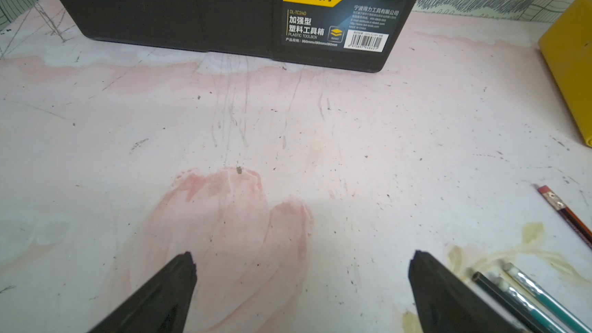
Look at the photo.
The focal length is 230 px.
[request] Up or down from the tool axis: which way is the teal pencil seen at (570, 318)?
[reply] down
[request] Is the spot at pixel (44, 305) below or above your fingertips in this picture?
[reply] below
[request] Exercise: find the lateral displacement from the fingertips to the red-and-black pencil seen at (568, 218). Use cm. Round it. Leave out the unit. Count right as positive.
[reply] +21
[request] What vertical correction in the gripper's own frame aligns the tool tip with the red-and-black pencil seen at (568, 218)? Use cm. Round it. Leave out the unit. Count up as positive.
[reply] -5
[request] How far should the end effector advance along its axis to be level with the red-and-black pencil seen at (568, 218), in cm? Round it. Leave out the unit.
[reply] 8
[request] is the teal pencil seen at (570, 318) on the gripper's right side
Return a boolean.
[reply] true
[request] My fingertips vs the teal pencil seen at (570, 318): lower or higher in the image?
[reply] higher
